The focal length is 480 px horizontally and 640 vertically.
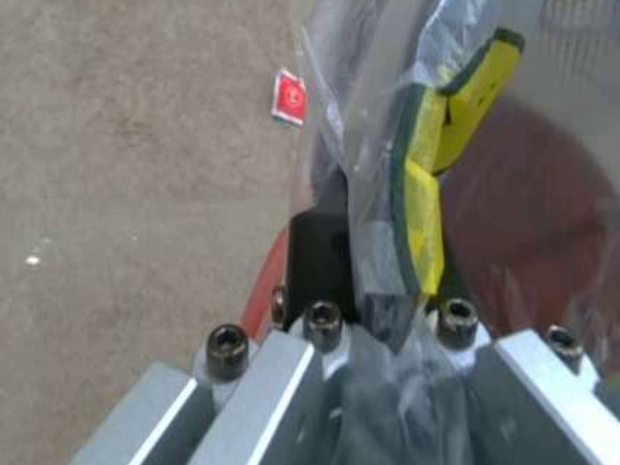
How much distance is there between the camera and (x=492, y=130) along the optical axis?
0.677 feet

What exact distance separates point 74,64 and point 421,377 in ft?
1.687

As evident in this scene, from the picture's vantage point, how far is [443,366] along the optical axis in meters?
0.092

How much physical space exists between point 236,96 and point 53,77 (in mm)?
190

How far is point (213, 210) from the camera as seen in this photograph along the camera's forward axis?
1.620 ft

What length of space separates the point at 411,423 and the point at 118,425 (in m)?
0.051

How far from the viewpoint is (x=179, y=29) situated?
555mm

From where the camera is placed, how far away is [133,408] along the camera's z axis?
7.8cm

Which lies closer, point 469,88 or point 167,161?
point 469,88

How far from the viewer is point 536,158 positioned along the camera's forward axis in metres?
0.205

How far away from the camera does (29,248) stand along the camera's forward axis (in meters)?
0.430

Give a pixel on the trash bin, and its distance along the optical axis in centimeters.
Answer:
(531,205), 21.2 centimeters

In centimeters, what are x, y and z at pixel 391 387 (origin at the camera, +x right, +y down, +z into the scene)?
(1.5, 2.2, 9.1)

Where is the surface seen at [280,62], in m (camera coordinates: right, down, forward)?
(-0.036, -0.157, 0.583)

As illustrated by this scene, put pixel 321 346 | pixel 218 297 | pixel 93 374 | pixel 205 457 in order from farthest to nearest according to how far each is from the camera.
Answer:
1. pixel 218 297
2. pixel 93 374
3. pixel 321 346
4. pixel 205 457

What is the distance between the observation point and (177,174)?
49.5cm

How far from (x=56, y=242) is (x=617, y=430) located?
1.509ft

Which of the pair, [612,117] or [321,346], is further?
[612,117]
